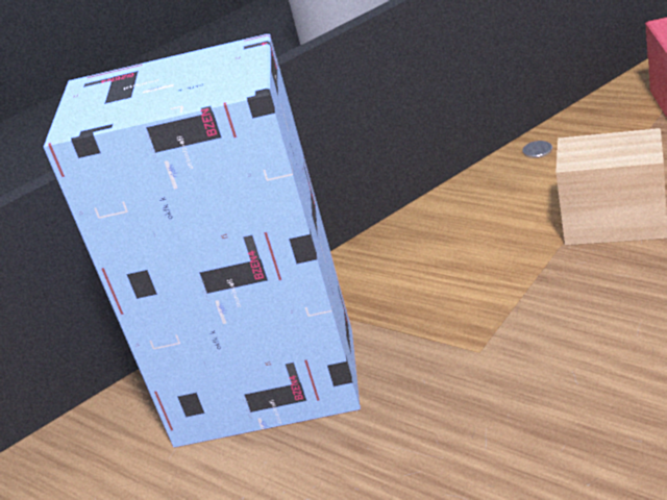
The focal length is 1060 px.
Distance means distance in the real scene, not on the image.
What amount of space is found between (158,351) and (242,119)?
4.79 inches

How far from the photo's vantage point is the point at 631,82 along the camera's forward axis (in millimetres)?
695

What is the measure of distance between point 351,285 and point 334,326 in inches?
4.42

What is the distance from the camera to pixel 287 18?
0.92 m

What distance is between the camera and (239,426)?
0.50m

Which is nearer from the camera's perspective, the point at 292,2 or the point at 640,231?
the point at 640,231

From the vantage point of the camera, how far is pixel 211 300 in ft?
1.50

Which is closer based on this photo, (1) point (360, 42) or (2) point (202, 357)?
(2) point (202, 357)

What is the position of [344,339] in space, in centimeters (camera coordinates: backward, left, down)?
(-49.4, -0.5, 4.2)

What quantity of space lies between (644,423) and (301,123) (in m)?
0.24

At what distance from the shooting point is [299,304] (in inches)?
18.16

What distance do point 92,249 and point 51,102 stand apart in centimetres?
48.2

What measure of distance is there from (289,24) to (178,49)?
0.325 ft

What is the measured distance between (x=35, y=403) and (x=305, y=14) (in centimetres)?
38.2

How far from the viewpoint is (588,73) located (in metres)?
0.69

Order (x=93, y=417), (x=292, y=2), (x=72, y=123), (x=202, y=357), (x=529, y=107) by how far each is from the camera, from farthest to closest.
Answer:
(x=292, y=2) > (x=529, y=107) > (x=93, y=417) > (x=202, y=357) > (x=72, y=123)

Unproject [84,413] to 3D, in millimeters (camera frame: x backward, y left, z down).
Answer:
(-542, 127, 84)

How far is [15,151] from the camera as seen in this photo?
821 millimetres

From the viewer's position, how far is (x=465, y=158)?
64.9 cm

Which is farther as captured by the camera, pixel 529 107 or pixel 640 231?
pixel 529 107

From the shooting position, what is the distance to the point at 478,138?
25.58 inches

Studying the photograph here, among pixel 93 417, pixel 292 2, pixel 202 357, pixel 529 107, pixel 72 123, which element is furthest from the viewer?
pixel 292 2

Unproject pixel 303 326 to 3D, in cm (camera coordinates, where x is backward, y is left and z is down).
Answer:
(-46.8, 1.3, 3.4)
